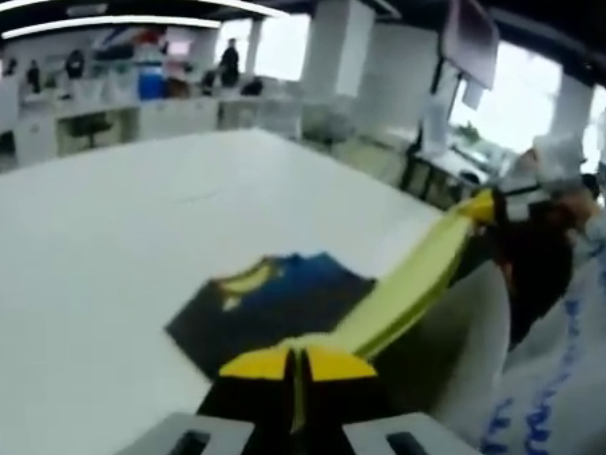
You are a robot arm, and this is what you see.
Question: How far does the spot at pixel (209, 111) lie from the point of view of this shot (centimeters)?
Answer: Approximately 246.3 centimeters.

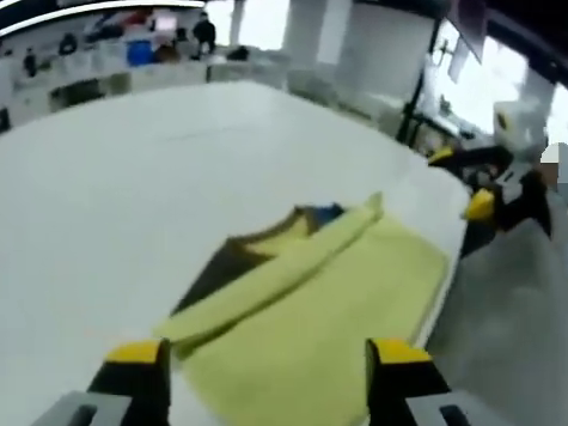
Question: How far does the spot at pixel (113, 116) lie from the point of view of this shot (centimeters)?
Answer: Approximately 58.6 centimeters.

